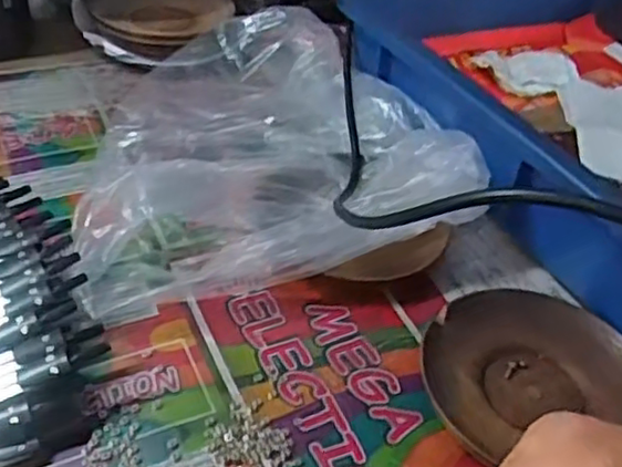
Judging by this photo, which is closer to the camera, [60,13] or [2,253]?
[2,253]

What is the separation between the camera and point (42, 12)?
617 mm

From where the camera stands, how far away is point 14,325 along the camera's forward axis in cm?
33.0

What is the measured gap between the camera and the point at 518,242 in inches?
17.85

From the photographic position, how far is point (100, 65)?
568mm

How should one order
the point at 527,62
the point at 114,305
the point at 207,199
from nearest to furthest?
1. the point at 114,305
2. the point at 207,199
3. the point at 527,62

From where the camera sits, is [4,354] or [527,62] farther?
[527,62]

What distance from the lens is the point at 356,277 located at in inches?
16.35

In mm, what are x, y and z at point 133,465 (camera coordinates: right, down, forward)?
(-79, 103, 317)

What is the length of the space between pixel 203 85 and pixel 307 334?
0.239 m

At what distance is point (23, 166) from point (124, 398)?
201 mm

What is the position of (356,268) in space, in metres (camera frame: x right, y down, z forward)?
(0.026, 0.020, 0.417)

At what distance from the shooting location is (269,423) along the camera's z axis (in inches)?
13.35

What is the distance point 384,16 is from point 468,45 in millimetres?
137

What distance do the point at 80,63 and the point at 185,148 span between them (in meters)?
0.173

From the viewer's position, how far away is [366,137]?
0.493 metres

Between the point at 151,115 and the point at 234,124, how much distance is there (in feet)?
0.189

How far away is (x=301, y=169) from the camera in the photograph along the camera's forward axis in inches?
18.35

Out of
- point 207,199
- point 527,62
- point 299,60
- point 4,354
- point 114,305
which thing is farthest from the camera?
point 527,62

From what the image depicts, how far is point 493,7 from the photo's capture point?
61.1 centimetres

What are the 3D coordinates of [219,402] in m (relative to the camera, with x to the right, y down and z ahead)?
(-0.044, 0.081, 0.345)

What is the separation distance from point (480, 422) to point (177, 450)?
5.66 inches

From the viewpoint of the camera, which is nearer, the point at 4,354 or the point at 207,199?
the point at 4,354
